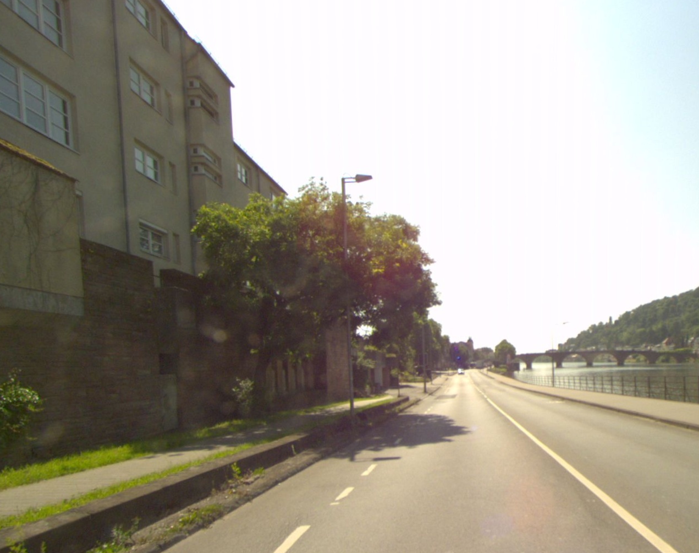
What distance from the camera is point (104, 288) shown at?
13688mm

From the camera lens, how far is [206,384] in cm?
1756

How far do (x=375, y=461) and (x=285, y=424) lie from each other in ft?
23.5

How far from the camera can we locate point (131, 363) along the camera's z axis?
14156 millimetres

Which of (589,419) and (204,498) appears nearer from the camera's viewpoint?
(204,498)

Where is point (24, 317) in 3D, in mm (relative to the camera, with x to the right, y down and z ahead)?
(-5838, 911, 11068)

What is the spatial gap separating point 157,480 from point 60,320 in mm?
4882

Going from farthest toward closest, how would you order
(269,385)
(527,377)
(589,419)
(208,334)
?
(527,377) → (269,385) → (208,334) → (589,419)

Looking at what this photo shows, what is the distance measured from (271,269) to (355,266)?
2907 mm

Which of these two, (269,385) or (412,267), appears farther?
(269,385)

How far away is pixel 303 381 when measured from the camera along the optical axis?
90.7 ft

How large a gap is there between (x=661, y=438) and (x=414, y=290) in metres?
8.97

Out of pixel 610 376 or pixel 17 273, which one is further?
pixel 610 376

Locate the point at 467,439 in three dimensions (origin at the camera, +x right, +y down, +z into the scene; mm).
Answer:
(3036, 4124, 12171)

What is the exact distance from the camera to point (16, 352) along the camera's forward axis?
36.3ft

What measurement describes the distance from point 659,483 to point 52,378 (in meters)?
11.8

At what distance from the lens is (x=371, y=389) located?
136 ft

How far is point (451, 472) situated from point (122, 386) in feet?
29.9

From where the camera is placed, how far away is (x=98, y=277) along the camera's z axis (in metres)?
13.6

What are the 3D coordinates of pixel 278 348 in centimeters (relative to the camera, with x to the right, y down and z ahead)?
(-238, 266, 1907)

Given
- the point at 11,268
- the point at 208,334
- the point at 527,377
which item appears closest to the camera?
the point at 11,268

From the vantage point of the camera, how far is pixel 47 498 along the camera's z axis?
7.51m

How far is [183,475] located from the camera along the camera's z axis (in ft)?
27.8
